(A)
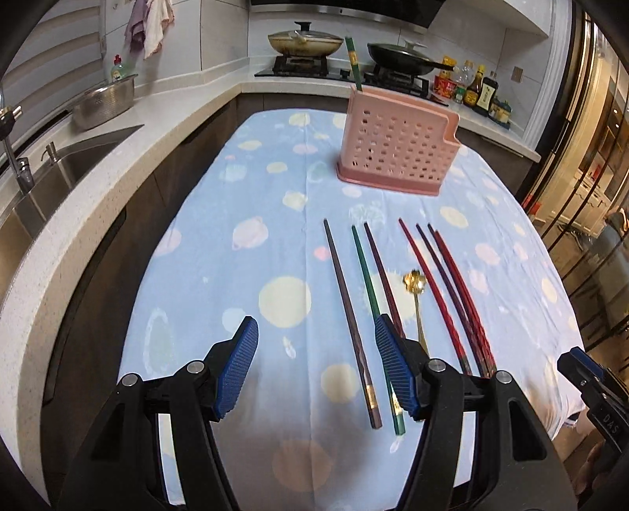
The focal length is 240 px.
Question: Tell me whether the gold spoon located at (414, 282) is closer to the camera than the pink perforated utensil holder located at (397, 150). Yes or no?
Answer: Yes

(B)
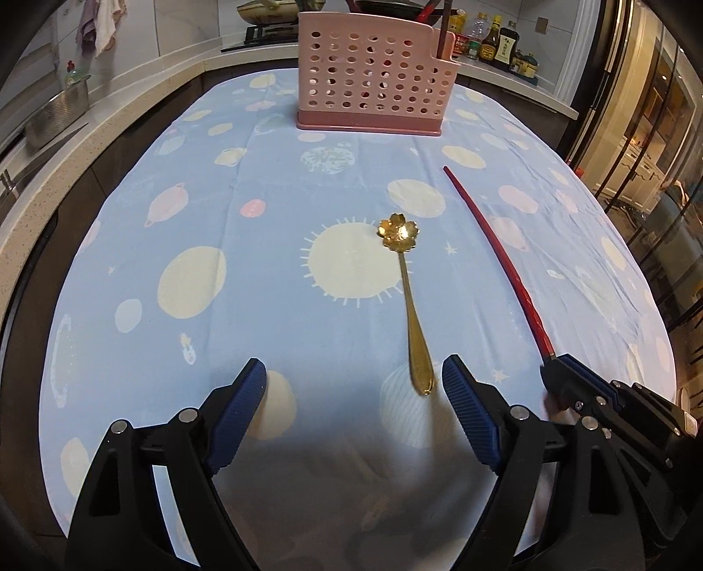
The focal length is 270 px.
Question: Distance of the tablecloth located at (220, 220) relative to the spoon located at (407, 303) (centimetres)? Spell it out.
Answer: Fifteen centimetres

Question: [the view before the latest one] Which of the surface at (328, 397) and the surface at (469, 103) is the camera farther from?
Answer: The surface at (469, 103)

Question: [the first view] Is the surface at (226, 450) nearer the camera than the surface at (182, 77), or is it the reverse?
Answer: The surface at (226, 450)

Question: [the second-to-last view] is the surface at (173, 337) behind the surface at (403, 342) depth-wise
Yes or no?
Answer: Yes

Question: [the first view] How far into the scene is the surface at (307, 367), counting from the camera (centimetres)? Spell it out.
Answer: Nineteen centimetres

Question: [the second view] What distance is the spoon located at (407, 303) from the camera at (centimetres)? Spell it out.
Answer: Sixteen centimetres

